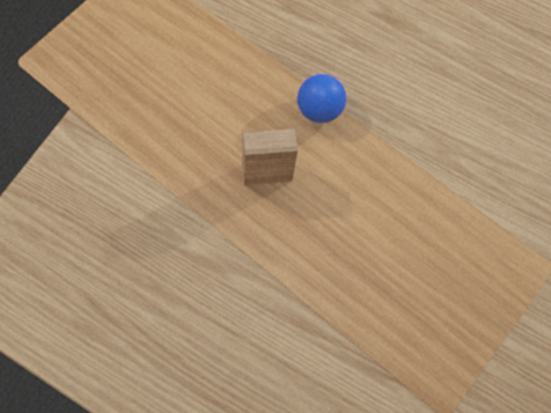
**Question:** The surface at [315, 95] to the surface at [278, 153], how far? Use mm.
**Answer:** 100

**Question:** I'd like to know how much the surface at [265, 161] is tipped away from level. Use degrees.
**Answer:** 90

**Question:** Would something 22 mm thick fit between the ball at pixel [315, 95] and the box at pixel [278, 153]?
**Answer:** Yes.

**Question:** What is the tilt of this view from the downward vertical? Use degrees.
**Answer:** 21

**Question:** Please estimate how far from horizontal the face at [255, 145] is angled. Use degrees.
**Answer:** 0

